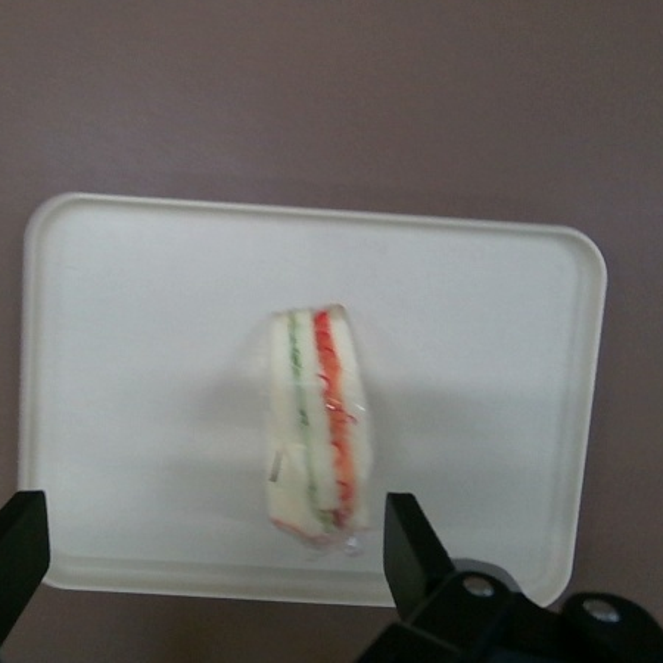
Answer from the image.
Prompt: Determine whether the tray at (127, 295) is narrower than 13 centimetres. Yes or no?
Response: No

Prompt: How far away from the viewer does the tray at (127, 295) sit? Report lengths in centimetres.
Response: 38.0 centimetres

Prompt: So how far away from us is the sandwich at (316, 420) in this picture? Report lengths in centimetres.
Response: 37.6 centimetres

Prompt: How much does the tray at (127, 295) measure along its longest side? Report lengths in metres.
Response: 0.390 metres

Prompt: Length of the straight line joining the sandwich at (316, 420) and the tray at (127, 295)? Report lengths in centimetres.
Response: 15.0 centimetres

